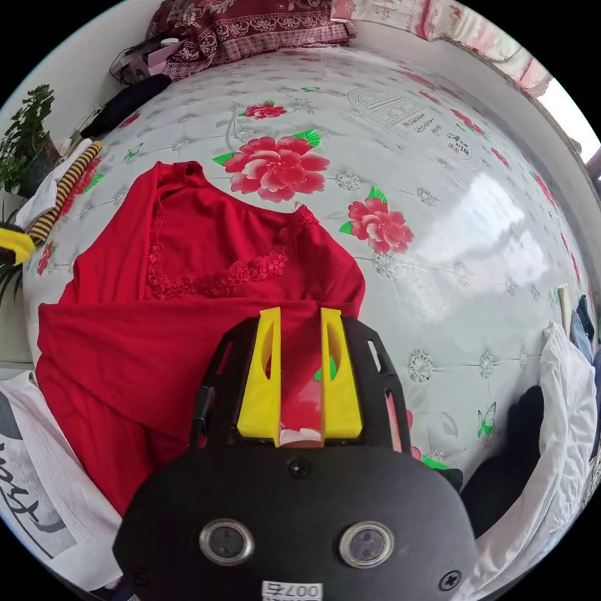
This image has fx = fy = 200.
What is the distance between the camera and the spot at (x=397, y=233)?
0.203 metres
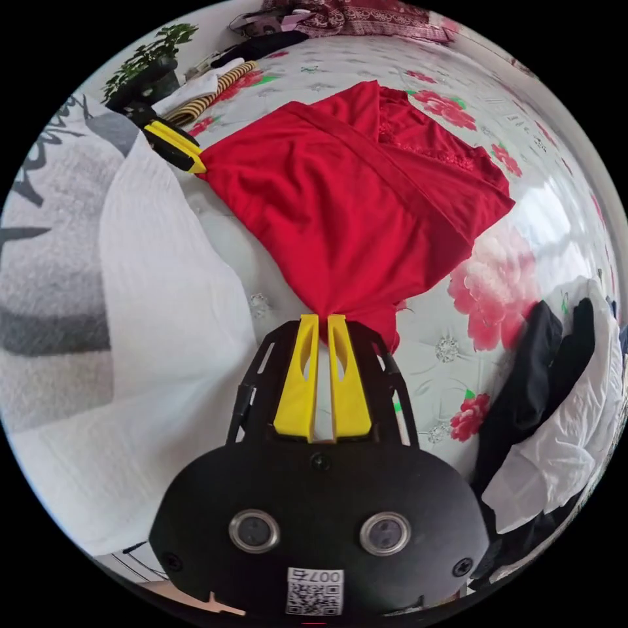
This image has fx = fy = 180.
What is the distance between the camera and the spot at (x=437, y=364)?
0.181 metres
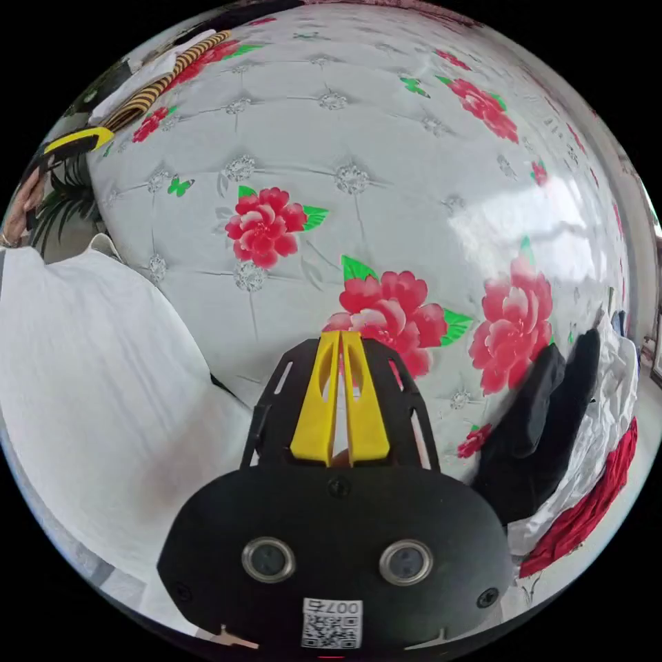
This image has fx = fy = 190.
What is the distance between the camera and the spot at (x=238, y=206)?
0.117 metres
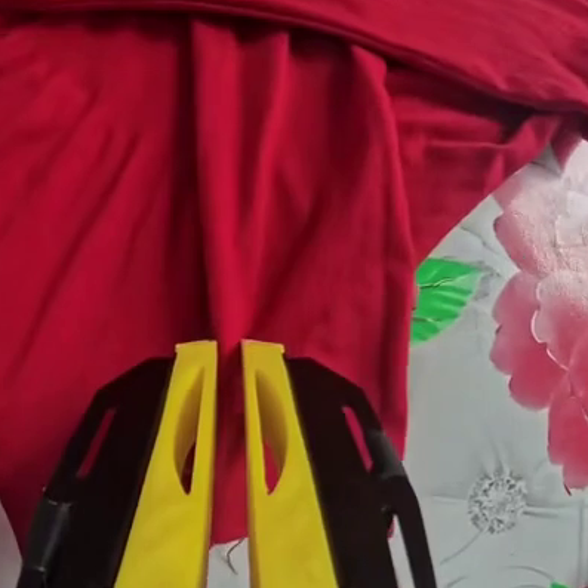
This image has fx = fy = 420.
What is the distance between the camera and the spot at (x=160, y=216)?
0.182 metres
